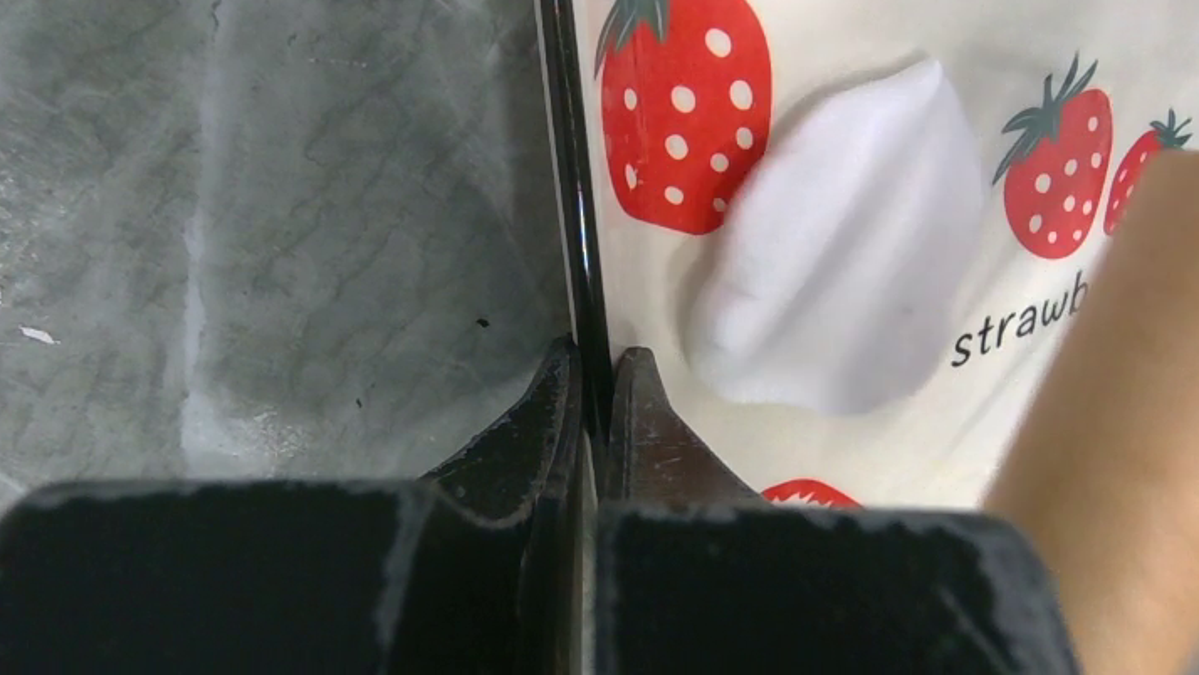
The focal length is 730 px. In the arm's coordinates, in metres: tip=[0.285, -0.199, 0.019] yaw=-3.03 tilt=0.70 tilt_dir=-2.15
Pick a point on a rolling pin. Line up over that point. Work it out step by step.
Rolling pin: pixel (1184, 418)
Going straight down, the gripper lands at: (593, 343)
Gap right in the image ≈ 0.062 m
Gap up in the image ≈ 0.010 m (measured in the arm's xy plane; from this camera angle, the point appears below the landing spot)
Image right, in the arm's axes = (cos(yaw), sin(yaw)) = (cos(-3.03), sin(-3.03)) = (-0.994, -0.111)
Image up, in the arm's axes = (-sin(yaw), cos(yaw)) = (0.111, -0.994)
Move = gap right · image right + gap up · image up = 0.062 · (-0.994, -0.111) + 0.010 · (0.111, -0.994) = (-0.061, -0.017) m
New position = tip + move = (0.285, -0.199) + (-0.061, -0.017) = (0.224, -0.216) m
Length of the move = √((-0.061)² + (-0.017)²) = 0.063 m
Lined up already (within 0.02 m)? 0.063 ≥ 0.02, so no
